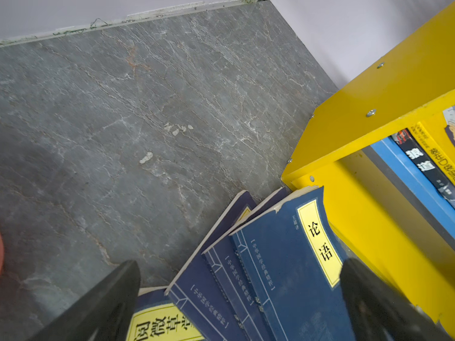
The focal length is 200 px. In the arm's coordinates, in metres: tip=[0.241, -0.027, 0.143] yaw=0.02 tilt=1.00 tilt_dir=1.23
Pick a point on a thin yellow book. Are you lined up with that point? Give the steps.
Thin yellow book: at (453, 135)
Where the gripper would land if lowered straight down: (166, 268)
Gap right in the image ≈ 0.245 m
Gap up in the image ≈ 0.118 m
Image right, in the arm's axes = (cos(yaw), sin(yaw)) = (cos(0.02), sin(0.02)) = (1.000, 0.020)
Image up, in the arm's axes = (-sin(yaw), cos(yaw)) = (-0.020, 1.000)
Move = gap right × image right + gap up × image up = 0.245 × (1.000, 0.020) + 0.118 × (-0.020, 1.000) = (0.243, 0.123) m
Goal = tip + move = (0.241, -0.027) + (0.243, 0.123) = (0.484, 0.096) m
Length of the move = √(0.243² + 0.123²) = 0.272 m
Lined up (within 0.02 m)? 0.272 ≥ 0.02, so no
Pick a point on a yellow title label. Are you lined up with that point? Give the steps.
Yellow title label: at (328, 258)
Where the gripper would land if lowered straight down: (166, 268)
Gap right in the image ≈ 0.178 m
Gap up in the image ≈ 0.007 m
Image right, in the arm's axes = (cos(yaw), sin(yaw)) = (cos(0.02), sin(0.02)) = (1.000, 0.020)
Image up, in the arm's axes = (-sin(yaw), cos(yaw)) = (-0.020, 1.000)
Move = gap right × image right + gap up × image up = 0.178 × (1.000, 0.020) + 0.007 × (-0.020, 1.000) = (0.178, 0.011) m
Goal = tip + move = (0.241, -0.027) + (0.178, 0.011) = (0.419, -0.016) m
Length of the move = √(0.178² + 0.011²) = 0.178 m
Lined up (within 0.02 m)? 0.178 ≥ 0.02, so no
